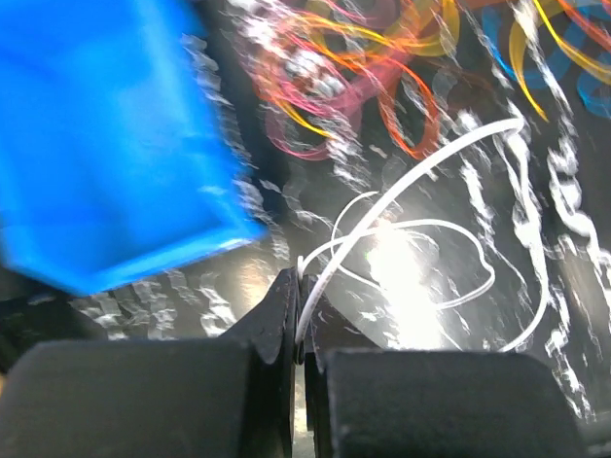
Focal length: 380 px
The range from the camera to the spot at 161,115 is 35.2 centimeters.
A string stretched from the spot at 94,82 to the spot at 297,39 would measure 19.3 centimeters.
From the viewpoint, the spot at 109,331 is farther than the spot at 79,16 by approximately 5.1 centimeters.
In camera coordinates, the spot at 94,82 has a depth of 35.5 centimeters.
